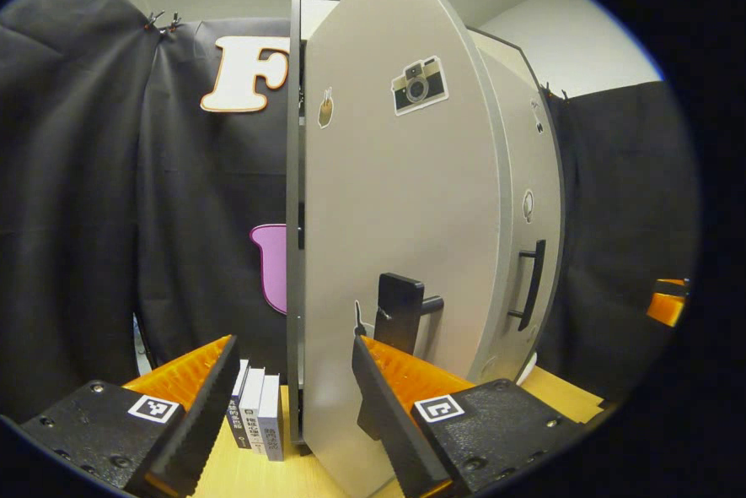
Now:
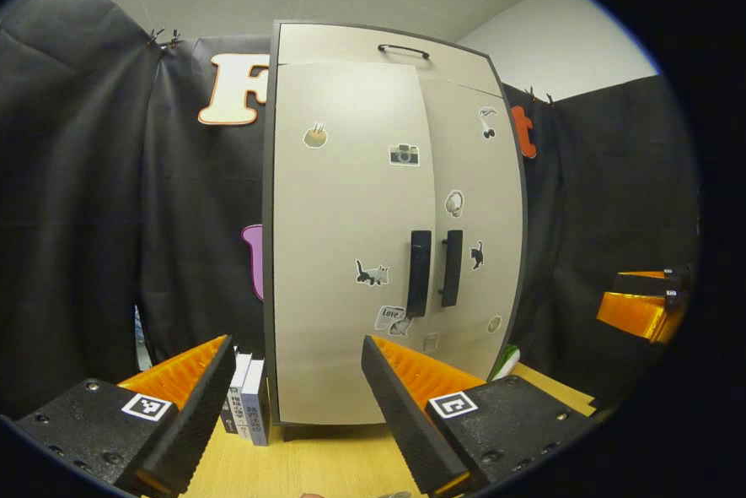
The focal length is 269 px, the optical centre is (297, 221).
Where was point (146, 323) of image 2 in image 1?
[146, 333]
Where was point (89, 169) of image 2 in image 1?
[77, 163]
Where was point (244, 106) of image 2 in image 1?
[252, 92]
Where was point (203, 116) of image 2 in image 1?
[206, 103]
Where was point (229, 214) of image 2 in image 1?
[235, 212]
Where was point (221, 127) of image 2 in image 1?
[226, 114]
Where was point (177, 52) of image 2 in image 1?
[177, 36]
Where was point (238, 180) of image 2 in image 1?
[246, 174]
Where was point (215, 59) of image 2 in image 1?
[219, 42]
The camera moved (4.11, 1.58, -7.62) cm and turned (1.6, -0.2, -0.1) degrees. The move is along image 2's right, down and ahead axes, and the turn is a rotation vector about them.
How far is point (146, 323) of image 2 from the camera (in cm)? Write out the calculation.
In image 1: (146, 333)
Lens distortion: too large to triangulate
Depth by eye ≈ 67.3 cm
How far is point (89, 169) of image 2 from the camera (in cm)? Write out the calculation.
In image 1: (77, 163)
Lens distortion: too large to triangulate
Depth by eye ≈ 45.6 cm
